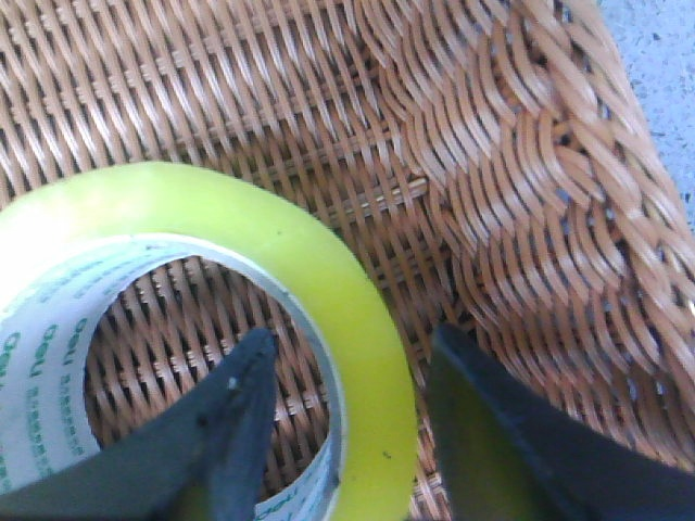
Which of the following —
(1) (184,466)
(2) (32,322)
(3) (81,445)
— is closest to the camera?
(1) (184,466)

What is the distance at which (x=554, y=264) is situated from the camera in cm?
13.4

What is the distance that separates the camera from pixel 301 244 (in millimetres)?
107

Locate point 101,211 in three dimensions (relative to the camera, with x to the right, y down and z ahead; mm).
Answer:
(-49, -5, 107)

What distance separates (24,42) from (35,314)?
92mm

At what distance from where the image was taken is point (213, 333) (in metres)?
0.160

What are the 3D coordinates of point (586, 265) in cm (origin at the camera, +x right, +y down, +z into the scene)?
(5.6, 0.6, 12.6)

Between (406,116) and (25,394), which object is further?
(406,116)

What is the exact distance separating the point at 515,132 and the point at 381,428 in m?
0.077

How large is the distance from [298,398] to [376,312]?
0.065 m

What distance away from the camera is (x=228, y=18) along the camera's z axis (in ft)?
0.534

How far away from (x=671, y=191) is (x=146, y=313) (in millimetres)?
140

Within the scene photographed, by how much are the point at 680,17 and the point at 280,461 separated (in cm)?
19.0

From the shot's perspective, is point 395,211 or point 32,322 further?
point 395,211

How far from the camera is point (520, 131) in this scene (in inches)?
5.10

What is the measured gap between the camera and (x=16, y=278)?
0.107m

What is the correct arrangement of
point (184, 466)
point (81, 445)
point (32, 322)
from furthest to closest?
1. point (81, 445)
2. point (32, 322)
3. point (184, 466)

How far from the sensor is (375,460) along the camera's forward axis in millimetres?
105

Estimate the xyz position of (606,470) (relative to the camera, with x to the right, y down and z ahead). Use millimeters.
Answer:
(29, 26, 60)

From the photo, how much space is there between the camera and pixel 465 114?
143mm

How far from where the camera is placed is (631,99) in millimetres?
106

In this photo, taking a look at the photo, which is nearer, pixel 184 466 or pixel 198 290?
pixel 184 466

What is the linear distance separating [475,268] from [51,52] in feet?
0.468
